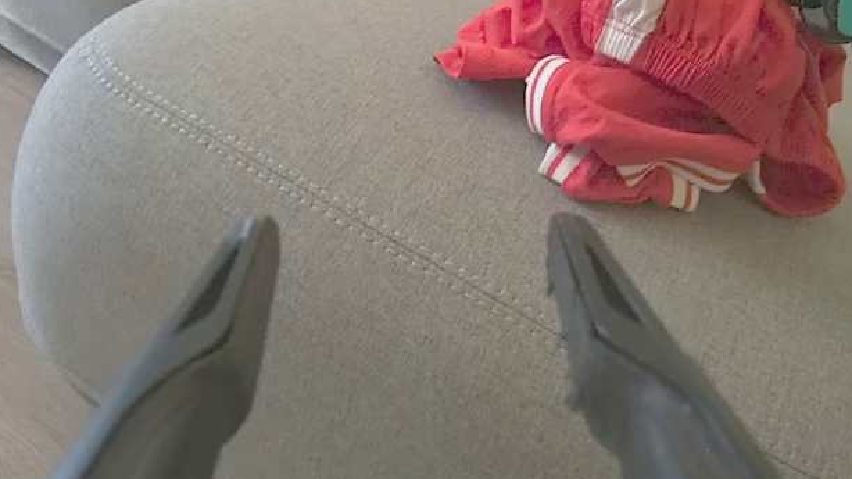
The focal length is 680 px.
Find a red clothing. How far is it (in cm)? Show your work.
Pixel: (677, 72)
Endpoints: (540, 165), (794, 8)
Size in pixels = √((794 − 540)² + (165 − 8)²) = 299 px
Real size ≈ 13.6 cm
Distance from the camera = focal length × real size ÷ size in pixels = 680 × 13.6 ÷ 299 = 30.9 cm
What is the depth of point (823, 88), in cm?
33.5
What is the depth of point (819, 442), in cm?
26.9
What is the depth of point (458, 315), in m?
0.294
